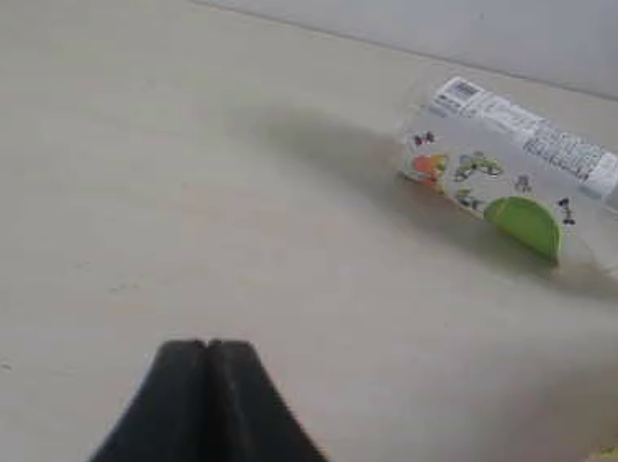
Question: Is the bottle at 556,190 still farther away than 49 cm along the line the tool tip is pointing?
Answer: No

Question: Is the bottle at 556,190 to the gripper's left or to its right?
Answer: right

